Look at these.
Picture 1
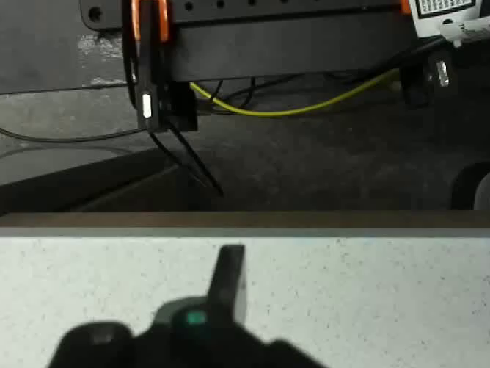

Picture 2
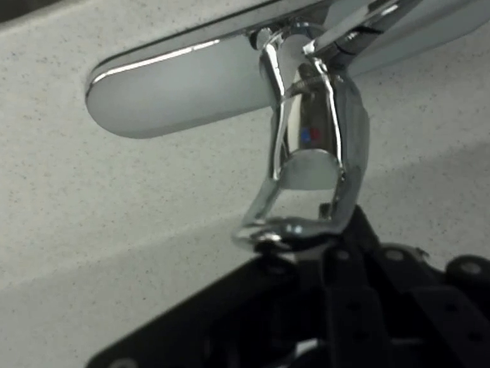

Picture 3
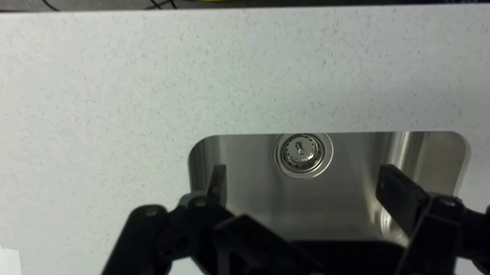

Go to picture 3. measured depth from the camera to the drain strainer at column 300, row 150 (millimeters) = 566
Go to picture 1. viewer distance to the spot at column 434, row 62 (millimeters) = 414
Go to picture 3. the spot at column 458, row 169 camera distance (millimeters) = 393
